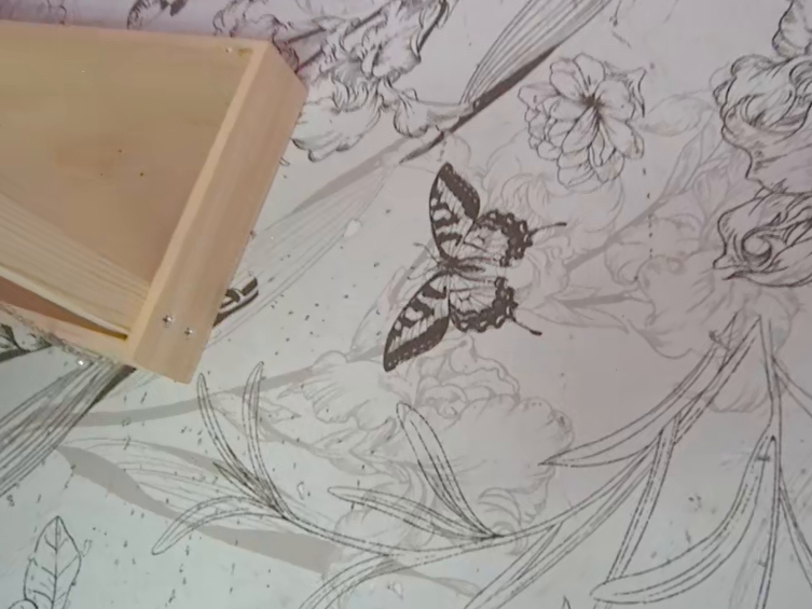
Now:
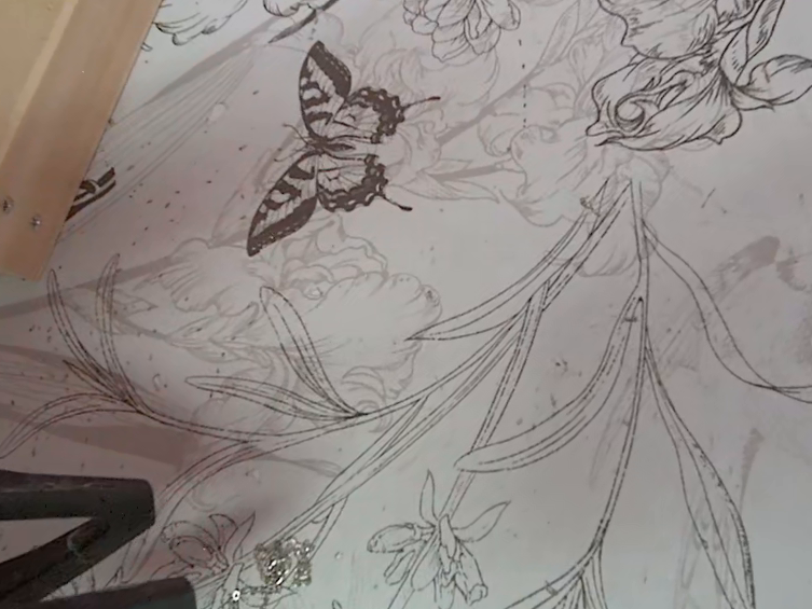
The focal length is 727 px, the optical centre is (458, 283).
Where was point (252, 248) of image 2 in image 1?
[388, 364]
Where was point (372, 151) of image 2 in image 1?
[501, 274]
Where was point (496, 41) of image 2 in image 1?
[620, 169]
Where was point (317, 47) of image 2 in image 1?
[446, 169]
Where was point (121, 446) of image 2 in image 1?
[268, 550]
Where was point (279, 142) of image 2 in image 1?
[412, 261]
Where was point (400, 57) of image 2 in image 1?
[527, 182]
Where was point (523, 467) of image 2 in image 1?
[659, 600]
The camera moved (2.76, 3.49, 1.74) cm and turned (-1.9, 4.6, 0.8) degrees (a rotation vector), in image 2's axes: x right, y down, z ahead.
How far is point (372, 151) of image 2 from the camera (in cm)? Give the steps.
In image 1: (501, 274)
Lens distortion: small, but non-square pixels can throw off triangulation
Estimated depth ≈ 28.7 cm
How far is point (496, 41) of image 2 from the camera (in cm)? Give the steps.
In image 1: (620, 169)
Lens distortion: small, but non-square pixels can throw off triangulation
Estimated depth ≈ 29.0 cm
